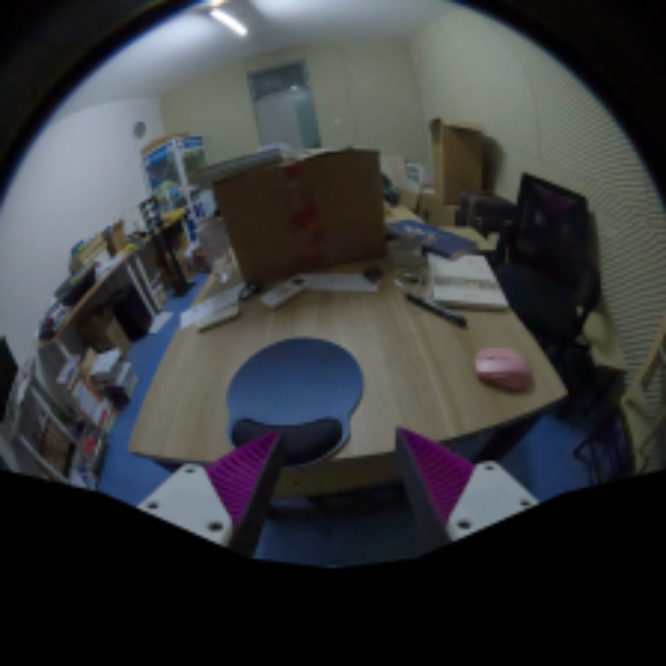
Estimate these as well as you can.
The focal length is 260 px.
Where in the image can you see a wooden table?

(388, 373)

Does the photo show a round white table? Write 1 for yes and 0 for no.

0

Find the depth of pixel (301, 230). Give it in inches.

approximately 24.6 in

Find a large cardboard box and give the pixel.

(301, 215)

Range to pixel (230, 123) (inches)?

approximately 104.2 in

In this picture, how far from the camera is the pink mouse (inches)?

approximately 13.2 in

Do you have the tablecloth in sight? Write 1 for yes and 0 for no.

0

